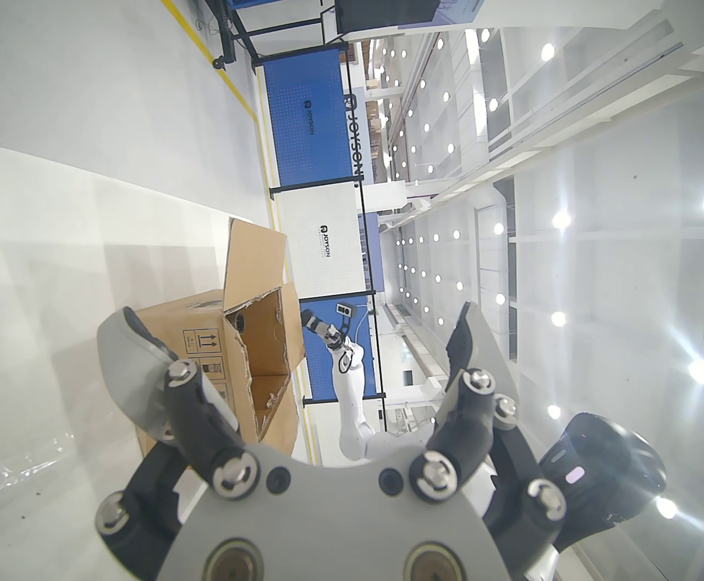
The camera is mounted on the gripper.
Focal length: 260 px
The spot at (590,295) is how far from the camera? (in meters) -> 3.280 m.
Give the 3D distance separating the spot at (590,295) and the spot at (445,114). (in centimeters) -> 431.4 cm.
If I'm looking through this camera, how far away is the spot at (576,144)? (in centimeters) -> 315.6 cm.
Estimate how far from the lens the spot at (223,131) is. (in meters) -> 2.101 m.
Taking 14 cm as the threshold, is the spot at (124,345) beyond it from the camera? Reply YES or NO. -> NO.
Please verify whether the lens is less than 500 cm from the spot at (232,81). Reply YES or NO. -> YES.
